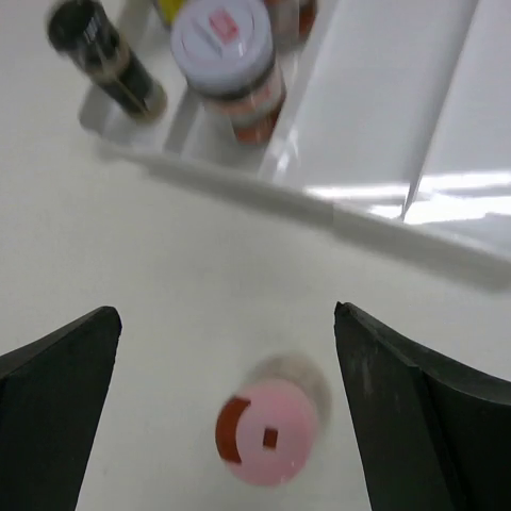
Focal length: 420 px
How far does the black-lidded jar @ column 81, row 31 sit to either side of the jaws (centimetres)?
left 9.3
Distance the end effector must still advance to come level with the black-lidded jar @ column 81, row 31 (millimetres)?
196
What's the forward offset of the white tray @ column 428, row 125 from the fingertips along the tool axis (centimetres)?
19.4
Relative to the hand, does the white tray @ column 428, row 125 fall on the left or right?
right
